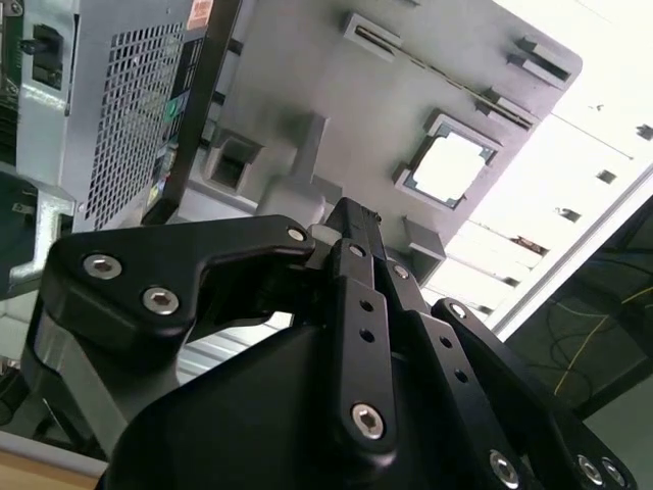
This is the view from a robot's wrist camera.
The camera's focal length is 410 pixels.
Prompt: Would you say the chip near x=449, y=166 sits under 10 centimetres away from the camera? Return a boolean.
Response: False

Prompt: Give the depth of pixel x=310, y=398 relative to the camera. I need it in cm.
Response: 7.3 centimetres

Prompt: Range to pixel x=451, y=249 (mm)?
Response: 366 millimetres

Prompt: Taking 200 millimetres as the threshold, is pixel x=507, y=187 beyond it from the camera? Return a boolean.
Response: True

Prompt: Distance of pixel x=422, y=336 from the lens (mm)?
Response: 95 millimetres

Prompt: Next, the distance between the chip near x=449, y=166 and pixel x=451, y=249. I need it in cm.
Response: 9.2 centimetres

